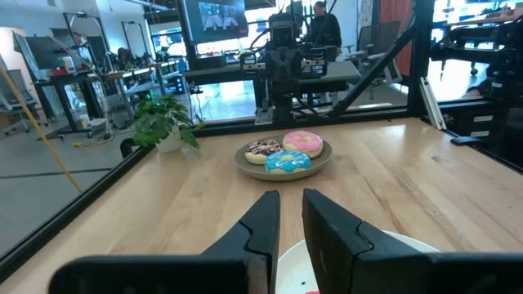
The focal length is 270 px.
the grey plate at pixel <283, 176> separation from fingertips:
33.4 centimeters
